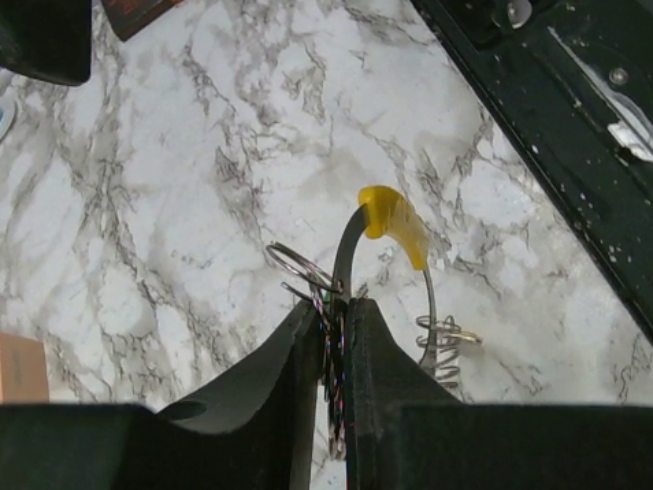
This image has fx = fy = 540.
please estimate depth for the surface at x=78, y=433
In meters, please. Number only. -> 0.033
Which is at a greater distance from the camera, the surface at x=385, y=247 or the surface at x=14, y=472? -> surface at x=385, y=247
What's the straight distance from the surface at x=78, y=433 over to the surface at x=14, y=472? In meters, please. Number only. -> 0.004
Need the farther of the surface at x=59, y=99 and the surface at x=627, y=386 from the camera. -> surface at x=59, y=99
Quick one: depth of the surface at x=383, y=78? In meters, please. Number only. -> 0.435
